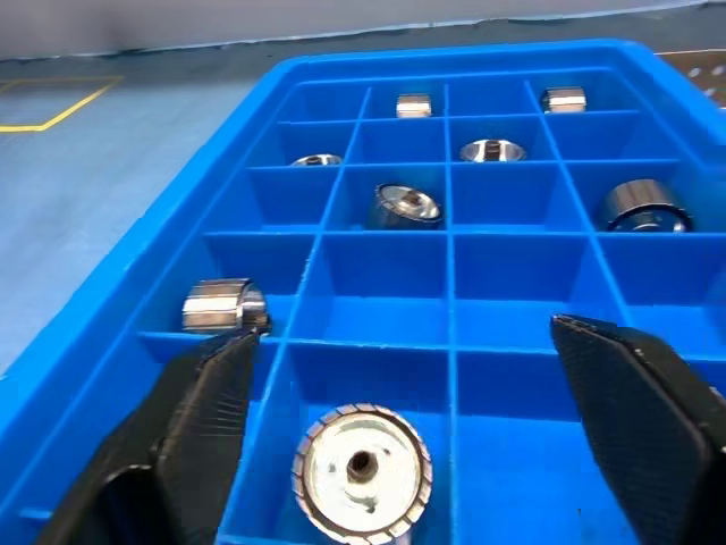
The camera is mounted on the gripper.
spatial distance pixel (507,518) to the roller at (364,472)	4.4 centimeters
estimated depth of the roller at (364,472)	11.7 centimeters
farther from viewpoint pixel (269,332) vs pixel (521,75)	pixel (521,75)
